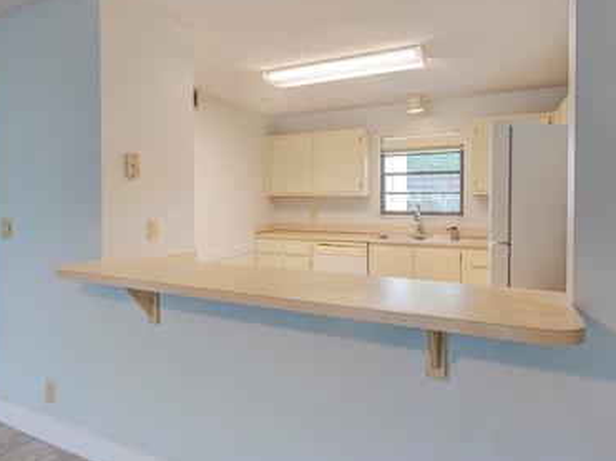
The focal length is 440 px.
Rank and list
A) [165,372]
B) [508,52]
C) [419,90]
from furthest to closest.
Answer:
[419,90], [508,52], [165,372]

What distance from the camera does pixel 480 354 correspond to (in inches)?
56.8

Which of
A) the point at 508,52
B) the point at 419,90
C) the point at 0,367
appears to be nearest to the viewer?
the point at 0,367

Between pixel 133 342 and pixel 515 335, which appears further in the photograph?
pixel 133 342

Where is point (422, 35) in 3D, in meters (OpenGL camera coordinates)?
(0.71, 1.26, -2.84)

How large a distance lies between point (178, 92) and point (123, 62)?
445 mm

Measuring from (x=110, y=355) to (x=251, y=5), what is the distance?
196 cm

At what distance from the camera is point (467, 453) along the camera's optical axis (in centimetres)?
149

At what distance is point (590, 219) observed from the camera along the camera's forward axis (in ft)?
4.14

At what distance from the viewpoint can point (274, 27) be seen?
255cm

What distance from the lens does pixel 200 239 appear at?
4185 mm

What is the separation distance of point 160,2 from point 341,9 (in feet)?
3.23

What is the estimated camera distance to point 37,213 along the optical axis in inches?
86.3

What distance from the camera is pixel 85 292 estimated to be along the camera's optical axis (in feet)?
6.87

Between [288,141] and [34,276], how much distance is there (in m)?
3.48

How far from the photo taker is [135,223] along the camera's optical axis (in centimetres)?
222

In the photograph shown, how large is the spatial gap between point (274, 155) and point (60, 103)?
3.34 m

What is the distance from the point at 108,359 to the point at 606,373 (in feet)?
6.37

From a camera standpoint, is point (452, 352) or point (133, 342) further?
point (133, 342)

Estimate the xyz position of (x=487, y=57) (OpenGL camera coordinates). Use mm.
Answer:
(1297, 1302, -3377)

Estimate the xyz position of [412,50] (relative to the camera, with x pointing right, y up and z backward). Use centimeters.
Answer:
(69, 124, -302)

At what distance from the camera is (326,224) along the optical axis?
18.0 ft
